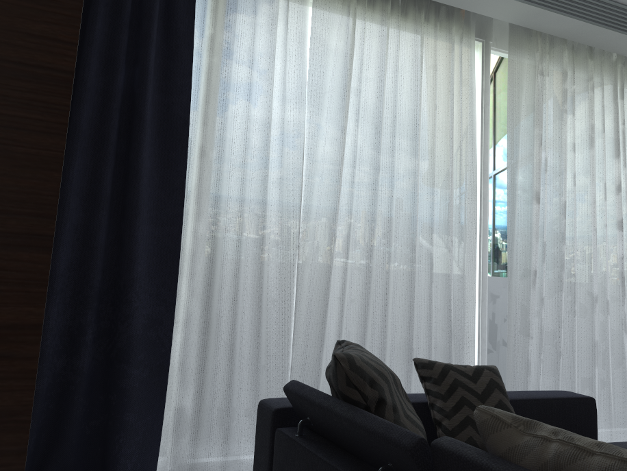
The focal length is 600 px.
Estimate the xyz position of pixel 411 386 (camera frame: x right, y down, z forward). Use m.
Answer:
(0.51, 0.78, 3.22)

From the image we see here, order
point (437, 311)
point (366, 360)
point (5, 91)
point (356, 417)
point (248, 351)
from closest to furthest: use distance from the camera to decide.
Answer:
point (5, 91), point (356, 417), point (366, 360), point (248, 351), point (437, 311)

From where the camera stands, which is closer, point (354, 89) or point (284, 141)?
point (284, 141)

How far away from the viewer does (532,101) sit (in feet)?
11.9

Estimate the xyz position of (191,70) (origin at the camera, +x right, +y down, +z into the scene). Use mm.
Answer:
(-570, -765, 2760)

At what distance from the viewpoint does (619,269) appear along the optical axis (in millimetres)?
3855

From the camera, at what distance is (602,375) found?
3800mm

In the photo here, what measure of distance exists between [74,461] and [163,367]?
0.48 m

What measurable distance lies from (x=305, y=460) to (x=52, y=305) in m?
1.19

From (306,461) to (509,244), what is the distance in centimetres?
205

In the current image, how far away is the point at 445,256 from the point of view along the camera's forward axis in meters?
3.37

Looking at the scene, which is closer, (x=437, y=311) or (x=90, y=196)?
(x=90, y=196)

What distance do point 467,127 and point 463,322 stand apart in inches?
44.1

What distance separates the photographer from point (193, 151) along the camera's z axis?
281 centimetres

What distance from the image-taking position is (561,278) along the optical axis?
3639 mm

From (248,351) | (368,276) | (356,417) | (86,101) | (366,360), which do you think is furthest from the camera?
(368,276)

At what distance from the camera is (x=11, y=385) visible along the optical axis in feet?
3.13

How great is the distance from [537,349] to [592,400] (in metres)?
0.67

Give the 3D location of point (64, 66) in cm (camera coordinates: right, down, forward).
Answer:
(-42, -28, 100)

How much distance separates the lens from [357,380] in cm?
190

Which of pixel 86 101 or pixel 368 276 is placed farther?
pixel 368 276

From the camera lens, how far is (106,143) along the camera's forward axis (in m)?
2.57

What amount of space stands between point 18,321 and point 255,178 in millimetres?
2043
